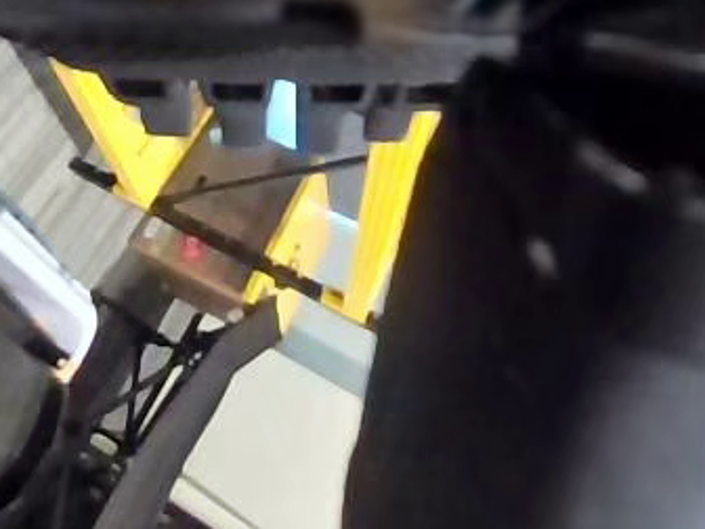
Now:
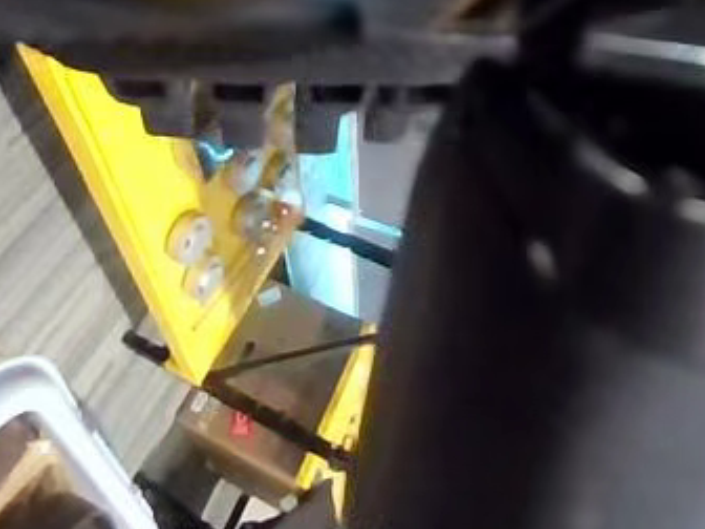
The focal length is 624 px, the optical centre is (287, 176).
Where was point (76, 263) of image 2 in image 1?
[12, 84]
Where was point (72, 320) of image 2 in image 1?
[13, 142]
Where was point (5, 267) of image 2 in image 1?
out of view
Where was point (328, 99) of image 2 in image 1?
on the gripper
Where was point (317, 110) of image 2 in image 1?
on the gripper
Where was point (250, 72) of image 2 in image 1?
on the gripper
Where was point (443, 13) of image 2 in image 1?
on the gripper
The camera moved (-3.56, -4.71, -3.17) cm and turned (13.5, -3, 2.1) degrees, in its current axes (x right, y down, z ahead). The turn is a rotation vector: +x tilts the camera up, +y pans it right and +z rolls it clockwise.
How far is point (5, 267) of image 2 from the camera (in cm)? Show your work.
In image 1: out of view, so can't triangulate
Depth by eye ≈ 112.9 cm
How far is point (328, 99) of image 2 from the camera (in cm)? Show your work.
In image 1: it moves with the camera, so can't triangulate
Depth by eye ≈ 9.8 cm
